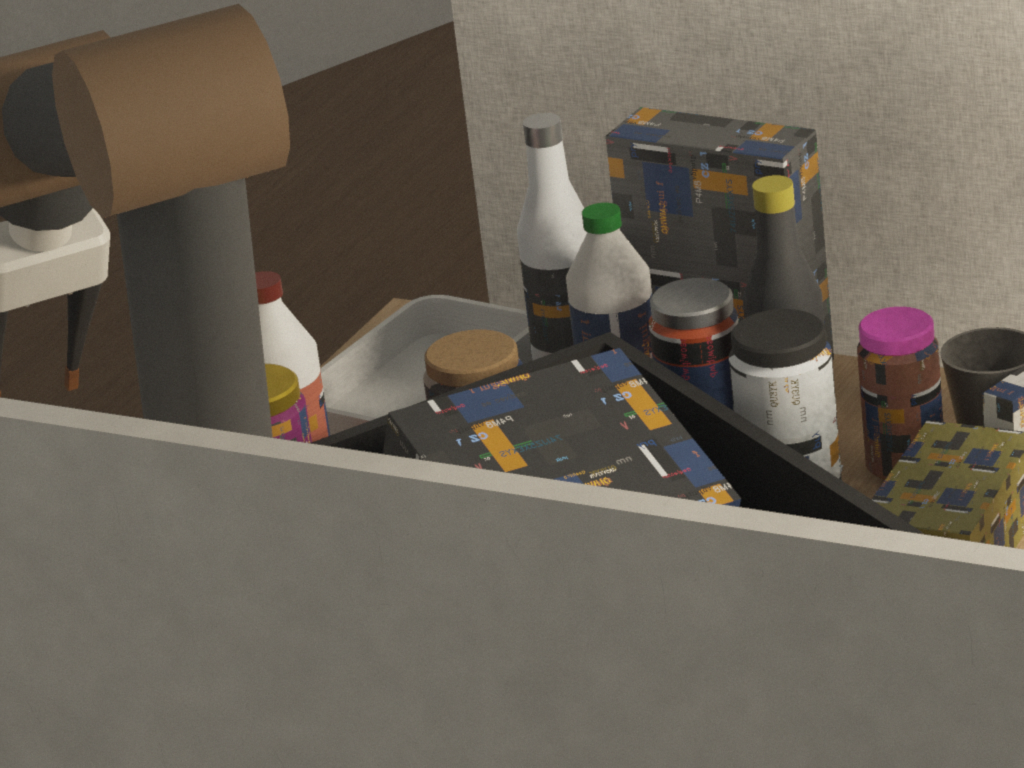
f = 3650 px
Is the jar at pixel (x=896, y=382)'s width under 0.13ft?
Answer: nope
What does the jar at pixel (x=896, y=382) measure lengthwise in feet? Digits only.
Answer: 0.4
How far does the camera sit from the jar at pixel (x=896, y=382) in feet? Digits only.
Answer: 8.9
